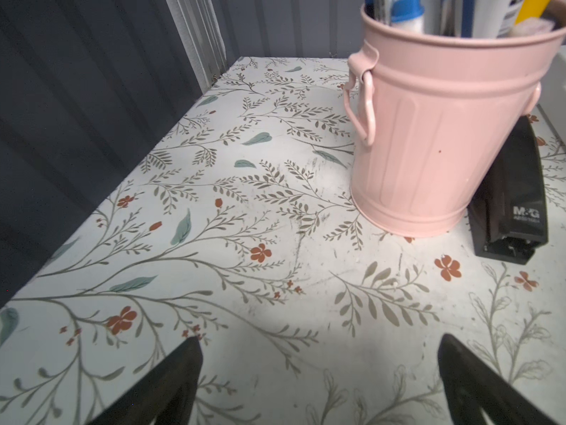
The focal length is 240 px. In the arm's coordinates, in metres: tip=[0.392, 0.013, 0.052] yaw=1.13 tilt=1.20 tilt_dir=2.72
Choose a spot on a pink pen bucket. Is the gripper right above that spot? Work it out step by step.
Pink pen bucket: pixel (446, 95)
Going straight down, the gripper lands at: (321, 369)
Gap right in the image ≈ 0.057 m
Gap up in the image ≈ 0.076 m
Image right, in the arm's axes = (cos(yaw), sin(yaw)) = (cos(1.13), sin(1.13)) = (0.427, 0.904)
Image up, in the arm's axes = (-sin(yaw), cos(yaw)) = (-0.904, 0.427)
Move = gap right × image right + gap up × image up = 0.057 × (0.427, 0.904) + 0.076 × (-0.904, 0.427) = (-0.044, 0.084) m
Target = tip + move = (0.392, 0.013) + (-0.044, 0.084) = (0.348, 0.097) m
Length of the move = √((-0.044)² + 0.084²) = 0.095 m
Lined up (within 0.02 m)? 0.095 ≥ 0.02, so no
